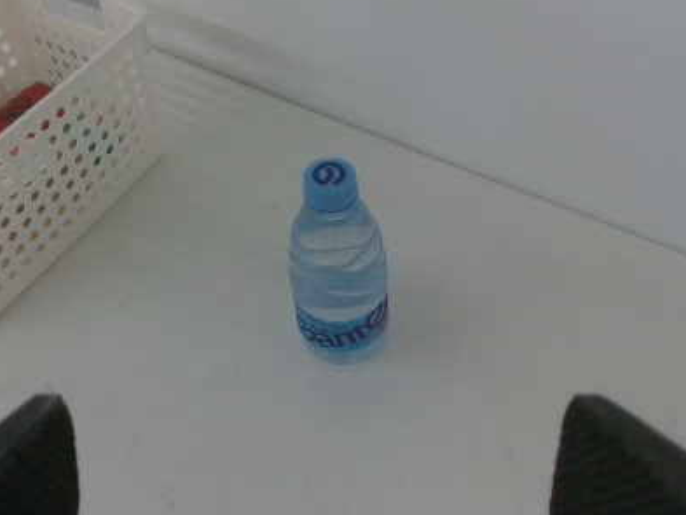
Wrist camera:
narrower than 35 mm, the bottle?
a: No b: Yes

a

Tell me the distance from the camera to the bottle.
a: 735 mm b: 472 mm

b

